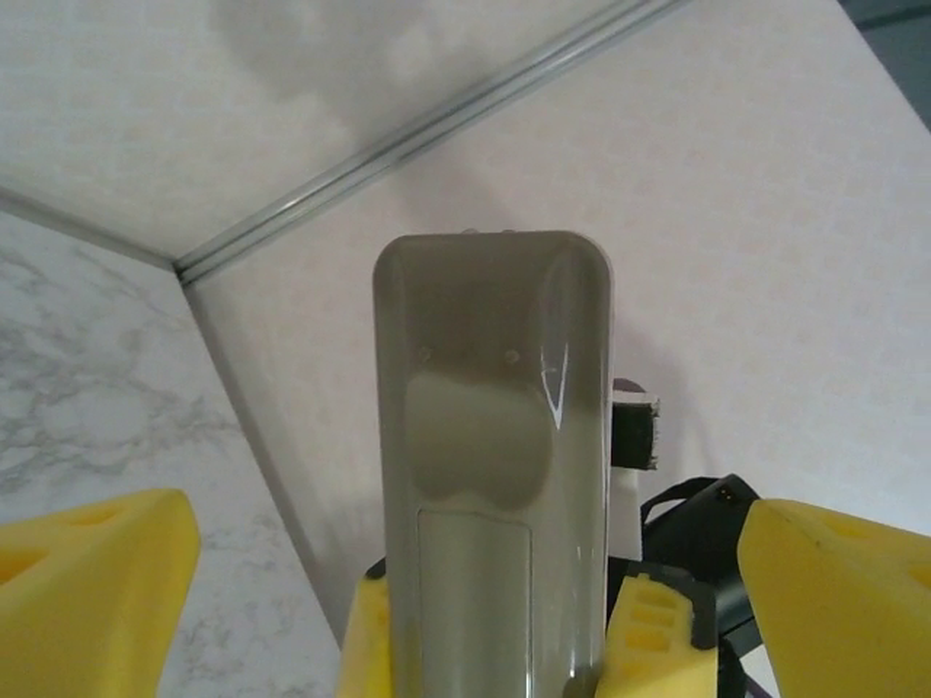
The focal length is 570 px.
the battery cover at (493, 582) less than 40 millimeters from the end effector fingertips yes
